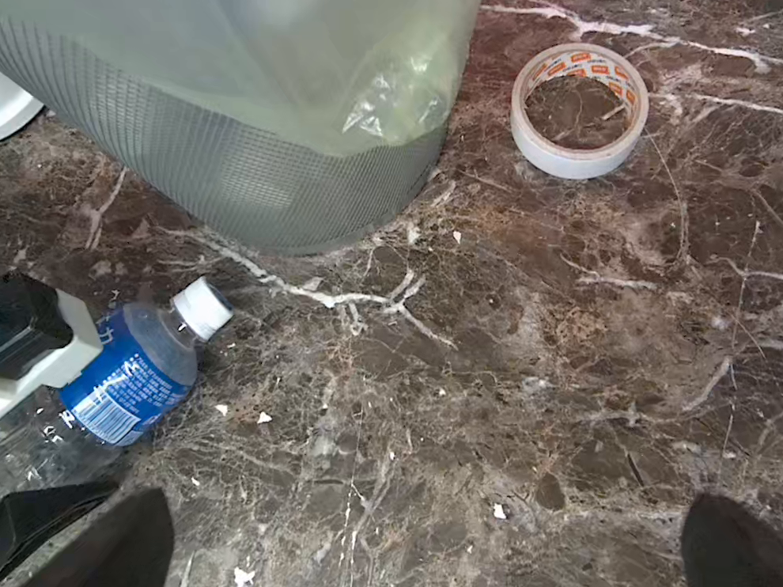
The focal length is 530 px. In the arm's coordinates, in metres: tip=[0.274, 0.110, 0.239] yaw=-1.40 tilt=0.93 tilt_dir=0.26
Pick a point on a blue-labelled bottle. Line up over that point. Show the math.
Blue-labelled bottle: pixel (56, 444)
Where the gripper would land: (466, 511)
Error right in the image ≈ -0.256 m
Error up in the image ≈ 0.037 m
Image right, in the arm's axes = (cos(yaw), sin(yaw)) = (cos(-1.40), sin(-1.40)) = (0.170, -0.985)
Image up, in the arm's axes = (-sin(yaw), cos(yaw)) = (0.985, 0.170)
Move = error right * image right + error up * image up = -0.256 * (0.170, -0.985) + 0.037 * (0.985, 0.170) = (-0.007, 0.258) m
Goal = tip + move = (0.274, 0.110) + (-0.007, 0.258) = (0.267, 0.368) m
Distance to move = sqrt((-0.007)^2 + 0.258^2) = 0.258 m
Lined up before moving (within 0.02 m)? 0.258 >= 0.02, so no
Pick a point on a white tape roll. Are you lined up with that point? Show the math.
White tape roll: pixel (595, 62)
Where the gripper would land: (466, 511)
Error right in the image ≈ 0.107 m
Error up in the image ≈ 0.271 m
Image right, in the arm's axes = (cos(yaw), sin(yaw)) = (cos(-1.40), sin(-1.40)) = (0.170, -0.985)
Image up, in the arm's axes = (-sin(yaw), cos(yaw)) = (0.985, 0.170)
Move = error right * image right + error up * image up = 0.107 * (0.170, -0.985) + 0.271 * (0.985, 0.170) = (0.285, -0.059) m
Goal = tip + move = (0.274, 0.110) + (0.285, -0.059) = (0.559, 0.051) m
Distance to move = sqrt(0.285^2 + (-0.059)^2) = 0.291 m
Lined up (within 0.02 m)? 0.291 >= 0.02, so no
